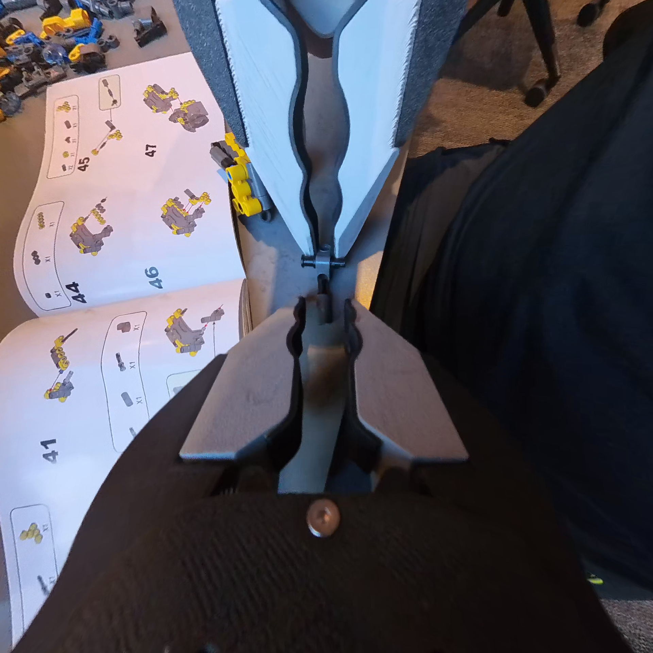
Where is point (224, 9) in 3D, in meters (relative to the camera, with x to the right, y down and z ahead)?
(-0.033, -0.102, 0.088)

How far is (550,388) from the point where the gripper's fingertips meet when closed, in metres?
0.118

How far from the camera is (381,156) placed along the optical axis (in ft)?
0.364

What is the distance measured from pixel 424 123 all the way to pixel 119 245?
113.7 cm

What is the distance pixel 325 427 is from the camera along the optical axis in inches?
5.66

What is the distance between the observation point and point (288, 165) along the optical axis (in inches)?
4.59

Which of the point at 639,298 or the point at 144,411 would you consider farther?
the point at 144,411

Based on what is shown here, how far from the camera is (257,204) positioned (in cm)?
15.3

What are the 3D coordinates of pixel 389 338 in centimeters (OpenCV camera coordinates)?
(2.3, 0.5, 10.2)

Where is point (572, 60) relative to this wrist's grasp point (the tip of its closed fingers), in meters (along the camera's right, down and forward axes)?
(0.865, -0.919, 0.810)

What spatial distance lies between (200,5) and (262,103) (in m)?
0.029

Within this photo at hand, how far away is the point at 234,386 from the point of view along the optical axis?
0.082 m

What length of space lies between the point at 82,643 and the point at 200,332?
110 millimetres

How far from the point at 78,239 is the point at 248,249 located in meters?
0.095

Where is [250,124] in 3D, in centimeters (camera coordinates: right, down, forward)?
(-3.0, -8.0, 10.8)

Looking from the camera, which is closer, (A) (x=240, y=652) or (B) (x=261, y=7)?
(A) (x=240, y=652)

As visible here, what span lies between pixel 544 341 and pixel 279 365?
127 mm

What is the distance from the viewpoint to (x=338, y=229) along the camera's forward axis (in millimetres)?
133

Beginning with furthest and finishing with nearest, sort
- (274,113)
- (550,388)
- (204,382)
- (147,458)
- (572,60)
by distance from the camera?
(572,60) → (550,388) → (274,113) → (204,382) → (147,458)

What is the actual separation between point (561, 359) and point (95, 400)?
22.1 cm

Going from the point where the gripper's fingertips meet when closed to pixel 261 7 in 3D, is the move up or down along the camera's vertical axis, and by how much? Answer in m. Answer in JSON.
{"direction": "up", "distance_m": 0.086}

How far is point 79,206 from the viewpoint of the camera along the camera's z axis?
0.543 ft

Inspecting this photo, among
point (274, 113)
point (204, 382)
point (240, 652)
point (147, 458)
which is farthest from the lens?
point (274, 113)

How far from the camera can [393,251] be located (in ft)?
0.923

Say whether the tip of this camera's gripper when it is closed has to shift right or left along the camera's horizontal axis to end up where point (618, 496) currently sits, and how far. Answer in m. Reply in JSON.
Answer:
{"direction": "right", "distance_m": 0.126}

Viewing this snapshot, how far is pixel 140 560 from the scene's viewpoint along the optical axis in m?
0.045

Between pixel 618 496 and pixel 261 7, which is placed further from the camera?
pixel 618 496
